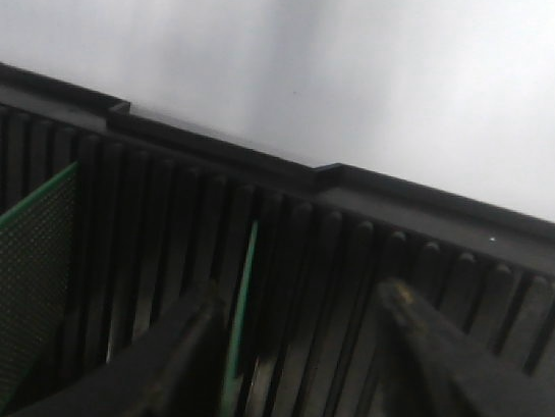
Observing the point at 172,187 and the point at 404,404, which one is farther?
the point at 172,187

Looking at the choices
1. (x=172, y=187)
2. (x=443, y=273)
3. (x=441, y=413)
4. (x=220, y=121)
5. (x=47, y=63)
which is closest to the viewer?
(x=441, y=413)

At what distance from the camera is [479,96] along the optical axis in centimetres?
15.8

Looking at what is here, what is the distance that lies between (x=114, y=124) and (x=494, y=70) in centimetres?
13.0

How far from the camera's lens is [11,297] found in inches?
5.65

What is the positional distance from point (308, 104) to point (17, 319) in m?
0.114

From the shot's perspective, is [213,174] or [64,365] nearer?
[213,174]

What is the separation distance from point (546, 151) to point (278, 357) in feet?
0.349

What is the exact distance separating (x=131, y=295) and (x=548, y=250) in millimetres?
135

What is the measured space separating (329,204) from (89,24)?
127 millimetres

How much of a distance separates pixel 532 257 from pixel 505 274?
0.043ft

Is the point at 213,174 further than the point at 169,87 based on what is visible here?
No

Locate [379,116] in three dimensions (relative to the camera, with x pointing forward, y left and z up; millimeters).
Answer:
(169, -35, 31)

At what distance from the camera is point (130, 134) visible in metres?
0.176

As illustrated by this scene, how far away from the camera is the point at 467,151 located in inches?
6.36

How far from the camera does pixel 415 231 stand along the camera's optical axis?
0.139 metres

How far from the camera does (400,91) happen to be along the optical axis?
166mm

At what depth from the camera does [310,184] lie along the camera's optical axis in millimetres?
161

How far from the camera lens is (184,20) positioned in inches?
7.38

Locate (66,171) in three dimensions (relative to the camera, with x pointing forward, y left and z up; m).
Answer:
(0.164, 0.068, 0.012)

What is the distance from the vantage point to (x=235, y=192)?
15.5cm

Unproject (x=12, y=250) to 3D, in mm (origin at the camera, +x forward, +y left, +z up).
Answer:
(139, 71, -11)

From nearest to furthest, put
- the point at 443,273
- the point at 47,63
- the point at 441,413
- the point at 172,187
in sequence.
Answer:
the point at 441,413
the point at 443,273
the point at 172,187
the point at 47,63
